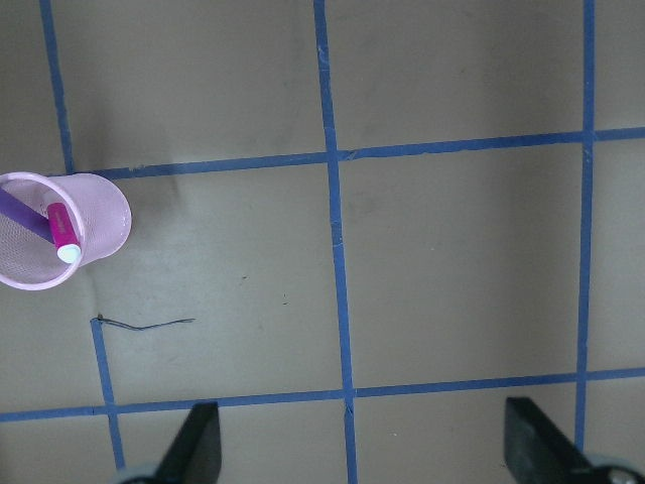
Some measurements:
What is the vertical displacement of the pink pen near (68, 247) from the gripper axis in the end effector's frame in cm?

3.4 up

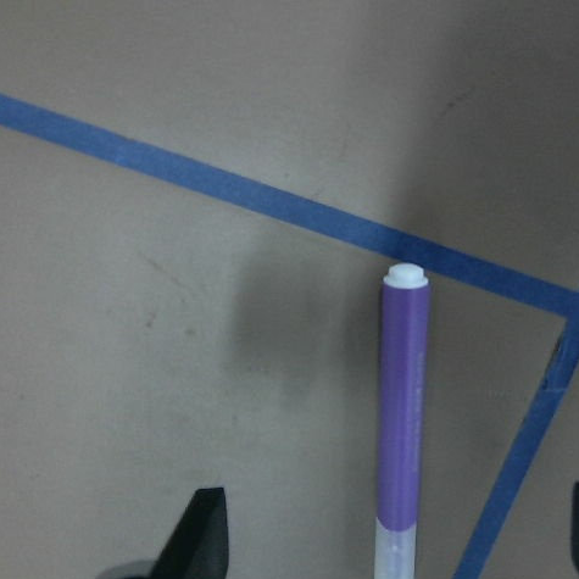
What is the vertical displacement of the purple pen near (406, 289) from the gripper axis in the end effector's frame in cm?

5.5 up

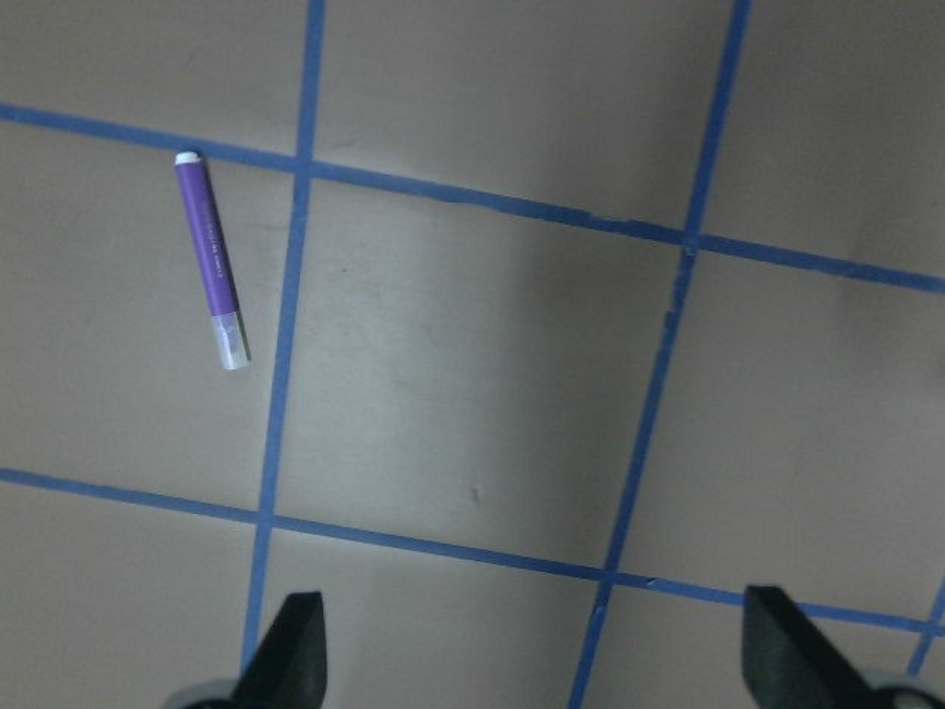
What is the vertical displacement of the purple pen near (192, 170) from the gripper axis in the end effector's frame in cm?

14.0 up

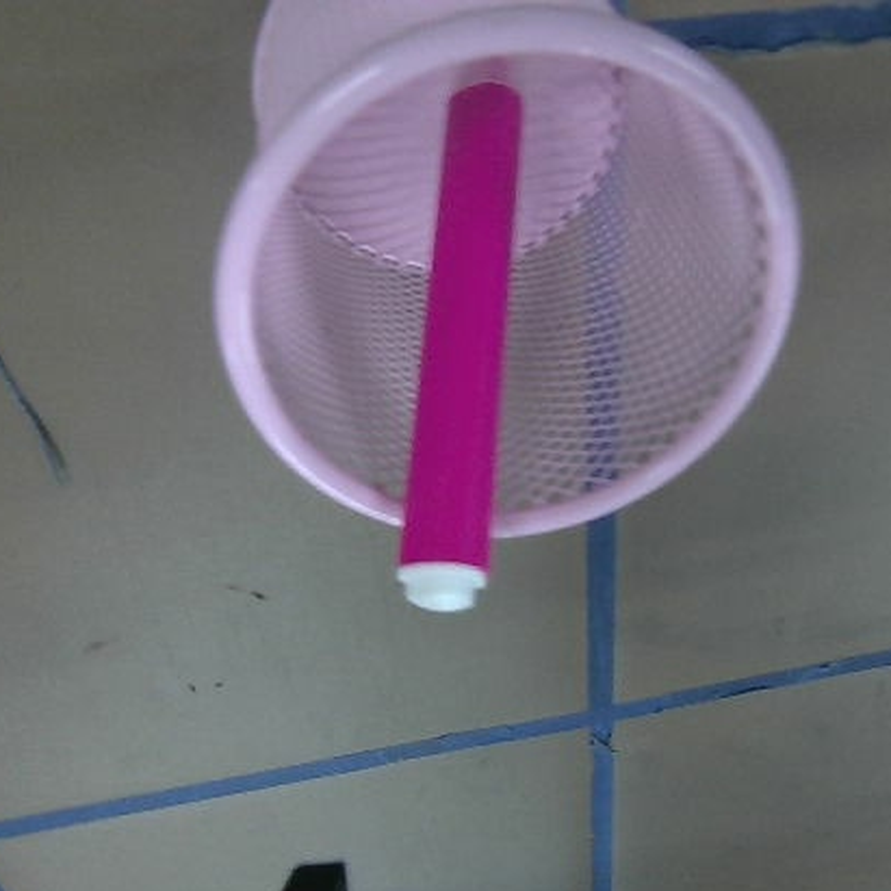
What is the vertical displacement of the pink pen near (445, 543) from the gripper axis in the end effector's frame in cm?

5.3 up

